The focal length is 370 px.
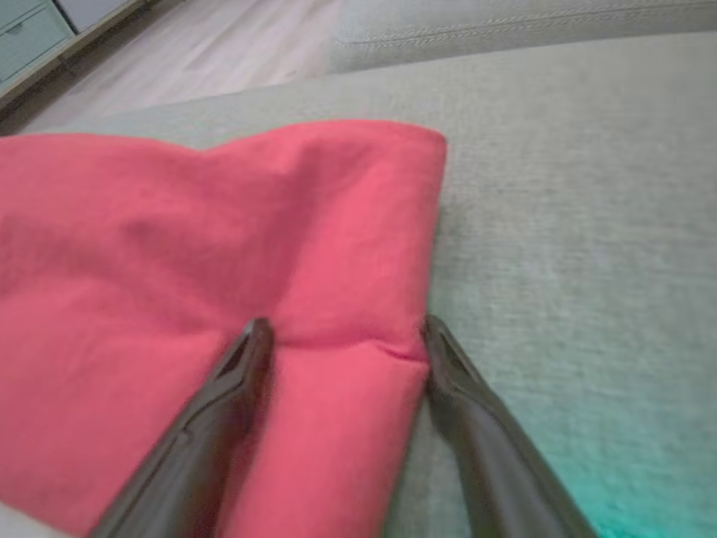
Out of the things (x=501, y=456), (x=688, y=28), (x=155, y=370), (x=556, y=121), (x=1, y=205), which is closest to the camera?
(x=501, y=456)

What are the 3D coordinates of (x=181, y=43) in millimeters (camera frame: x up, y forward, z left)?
(1075, 1768, 843)

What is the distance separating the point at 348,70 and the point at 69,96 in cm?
201.1

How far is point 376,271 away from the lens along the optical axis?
9.6 centimetres

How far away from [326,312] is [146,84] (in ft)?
6.095

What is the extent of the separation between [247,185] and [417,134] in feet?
0.172

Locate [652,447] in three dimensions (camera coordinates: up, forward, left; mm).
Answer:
(-36, 73, -60)

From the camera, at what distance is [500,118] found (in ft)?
0.532

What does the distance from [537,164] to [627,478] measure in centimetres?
10.1

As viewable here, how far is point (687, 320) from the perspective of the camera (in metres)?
0.088

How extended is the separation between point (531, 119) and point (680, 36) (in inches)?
4.42

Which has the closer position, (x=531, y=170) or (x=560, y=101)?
(x=531, y=170)

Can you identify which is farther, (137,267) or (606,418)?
(137,267)

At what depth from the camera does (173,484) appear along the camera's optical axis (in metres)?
0.058

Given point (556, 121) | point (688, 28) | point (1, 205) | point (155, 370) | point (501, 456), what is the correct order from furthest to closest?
point (688, 28), point (556, 121), point (1, 205), point (155, 370), point (501, 456)

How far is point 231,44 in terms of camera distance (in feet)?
5.141

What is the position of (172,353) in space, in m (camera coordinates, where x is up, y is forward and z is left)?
(-0.022, 0.092, 0.049)

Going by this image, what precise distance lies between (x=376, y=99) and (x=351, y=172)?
0.119 m

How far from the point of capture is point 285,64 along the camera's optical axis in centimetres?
127.9

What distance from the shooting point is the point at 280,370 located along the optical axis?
93mm

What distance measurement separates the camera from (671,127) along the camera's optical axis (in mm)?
136

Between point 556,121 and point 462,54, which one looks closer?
point 556,121

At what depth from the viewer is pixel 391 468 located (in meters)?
0.073
